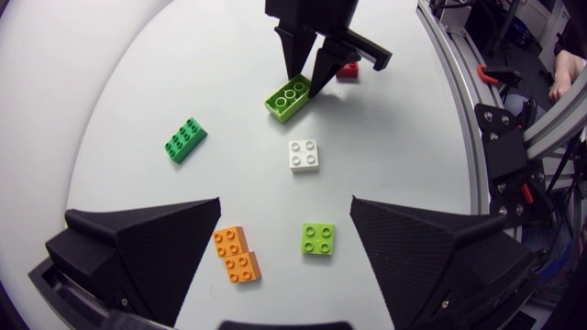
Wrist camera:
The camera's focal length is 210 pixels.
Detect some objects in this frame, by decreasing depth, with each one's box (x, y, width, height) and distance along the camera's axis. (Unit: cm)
- red toy brick: [336, 62, 23, 16]; 26.2 cm
- white toy brick: [289, 139, 30, 33]; 22.5 cm
- orange toy brick: [213, 226, 36, 32]; 20.5 cm
- orange toy brick: [224, 252, 36, 31]; 19.2 cm

